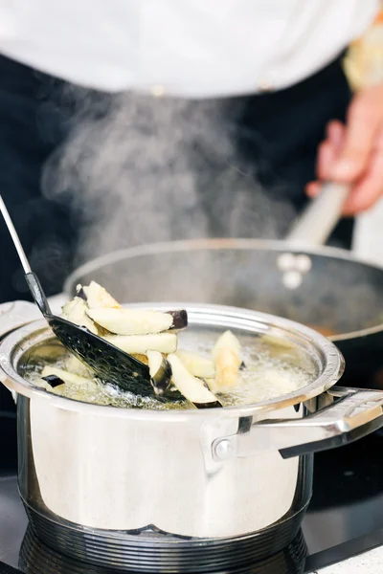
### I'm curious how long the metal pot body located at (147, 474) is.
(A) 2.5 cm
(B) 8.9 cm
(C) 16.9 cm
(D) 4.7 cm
C

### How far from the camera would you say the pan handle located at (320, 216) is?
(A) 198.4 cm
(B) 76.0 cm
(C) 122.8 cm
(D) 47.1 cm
C

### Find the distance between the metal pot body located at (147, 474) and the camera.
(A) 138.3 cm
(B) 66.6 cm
B

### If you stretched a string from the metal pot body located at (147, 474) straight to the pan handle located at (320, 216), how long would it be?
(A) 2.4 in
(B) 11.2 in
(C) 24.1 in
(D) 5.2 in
C

